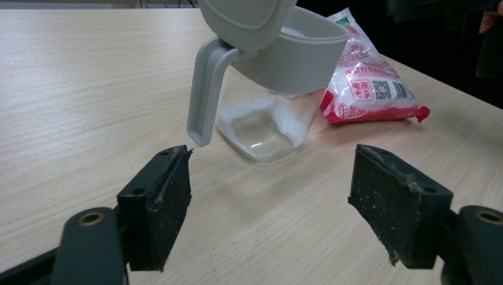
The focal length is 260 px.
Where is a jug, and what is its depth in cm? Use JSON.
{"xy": [269, 56], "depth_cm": 15.8}
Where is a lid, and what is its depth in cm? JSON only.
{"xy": [244, 20], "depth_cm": 13.7}
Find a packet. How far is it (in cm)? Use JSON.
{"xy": [367, 95], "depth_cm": 26.4}
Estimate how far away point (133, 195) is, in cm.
6.4
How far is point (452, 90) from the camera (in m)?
0.447
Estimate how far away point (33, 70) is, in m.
0.251
